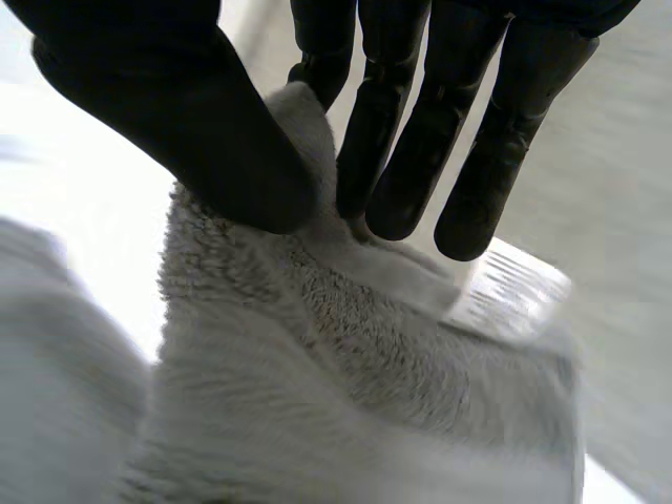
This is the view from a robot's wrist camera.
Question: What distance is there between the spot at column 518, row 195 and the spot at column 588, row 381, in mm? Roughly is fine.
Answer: 244

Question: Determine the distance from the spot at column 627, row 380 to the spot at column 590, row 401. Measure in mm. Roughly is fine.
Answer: 48

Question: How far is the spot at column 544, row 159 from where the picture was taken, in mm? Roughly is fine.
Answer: 522

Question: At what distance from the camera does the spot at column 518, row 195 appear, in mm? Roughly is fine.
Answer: 539

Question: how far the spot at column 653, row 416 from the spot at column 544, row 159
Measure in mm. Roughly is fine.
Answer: 323

